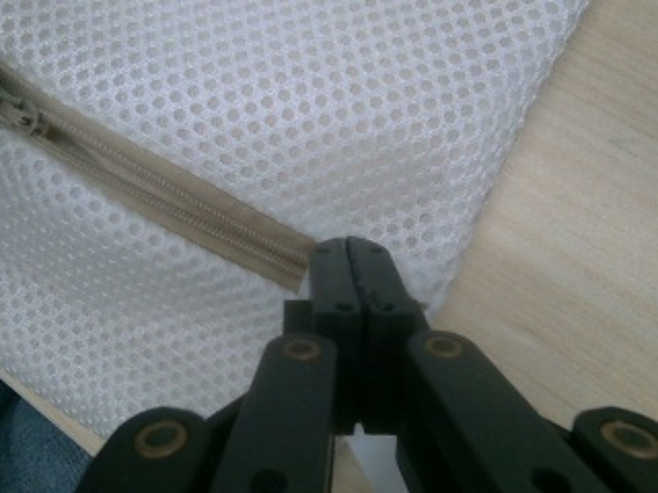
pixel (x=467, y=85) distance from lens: 4.3 in
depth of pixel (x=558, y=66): 4.4 in
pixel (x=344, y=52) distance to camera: 4.5 in
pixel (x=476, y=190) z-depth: 4.3 in
